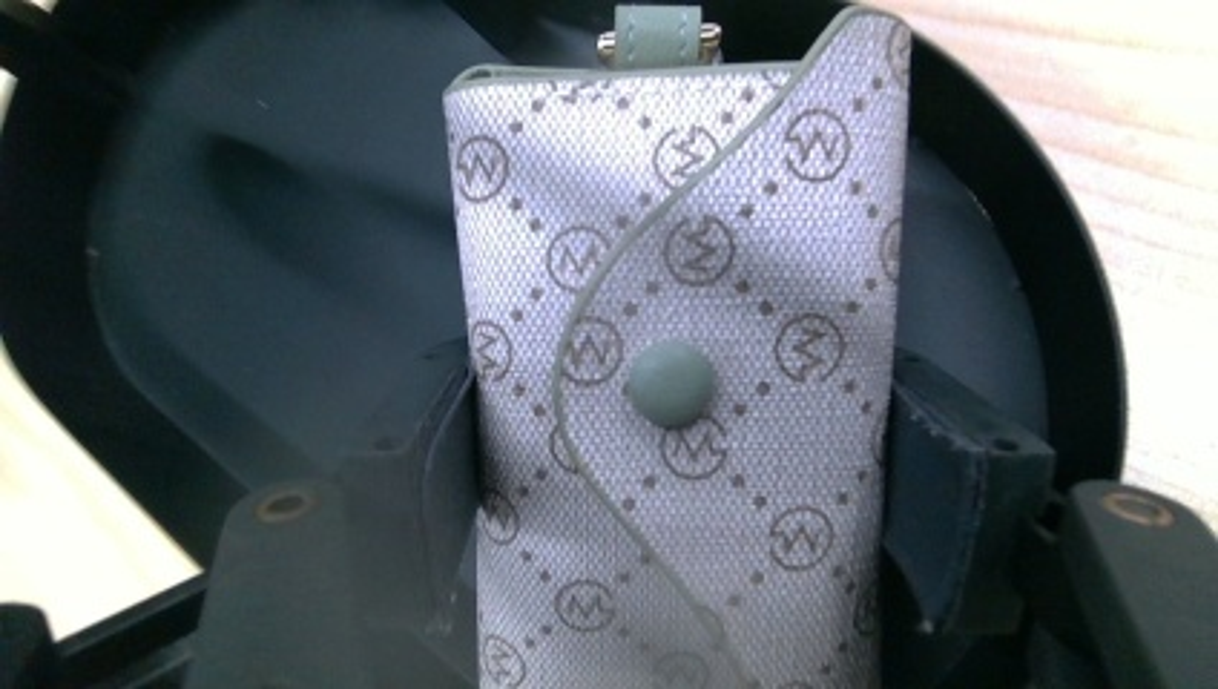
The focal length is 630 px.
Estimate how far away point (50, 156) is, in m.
0.20
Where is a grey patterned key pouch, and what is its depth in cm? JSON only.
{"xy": [690, 388], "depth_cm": 7.7}
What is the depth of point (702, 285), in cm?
7.6
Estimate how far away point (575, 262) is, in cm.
7.8
